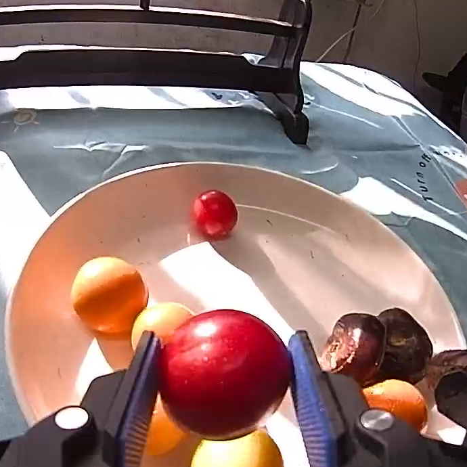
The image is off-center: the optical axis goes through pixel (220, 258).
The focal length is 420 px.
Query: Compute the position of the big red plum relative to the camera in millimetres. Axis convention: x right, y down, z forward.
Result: 0, 35, 103
